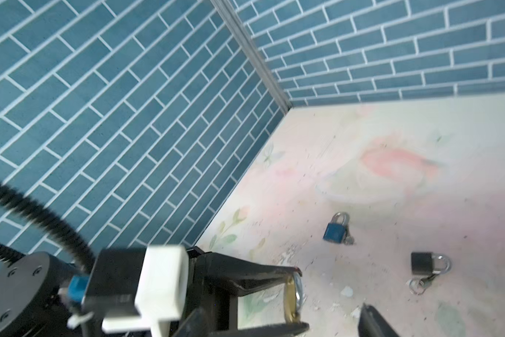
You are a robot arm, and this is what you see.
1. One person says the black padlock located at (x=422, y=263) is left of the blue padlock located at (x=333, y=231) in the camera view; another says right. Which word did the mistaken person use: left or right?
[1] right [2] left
[2] left
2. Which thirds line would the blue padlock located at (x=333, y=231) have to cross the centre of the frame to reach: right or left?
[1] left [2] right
[1] left
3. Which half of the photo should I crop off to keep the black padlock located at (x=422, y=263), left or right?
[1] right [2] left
[2] left
